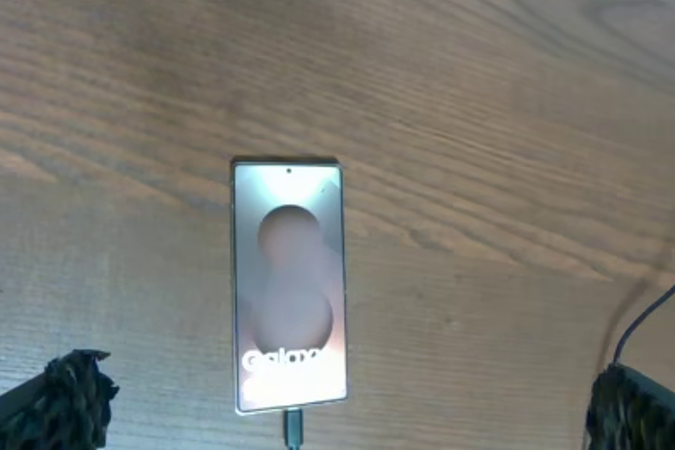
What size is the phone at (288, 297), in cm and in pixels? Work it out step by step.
Real size: about 16.5 cm
Edges: (286, 160), (291, 407)
Size in pixels = sqrt((291 - 286)^2 + (407 - 160)^2) = 247 px
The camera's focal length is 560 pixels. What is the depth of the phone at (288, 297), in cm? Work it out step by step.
Depth = focal length * real size / size in pixels = 560 * 16.5 / 247 = 37.4 cm
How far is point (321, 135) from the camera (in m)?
0.400
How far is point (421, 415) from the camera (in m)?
0.408
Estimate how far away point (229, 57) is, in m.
0.380
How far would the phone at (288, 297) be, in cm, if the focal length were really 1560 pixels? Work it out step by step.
Depth = focal length * real size / size in pixels = 1560 * 16.5 / 247 = 104.2 cm
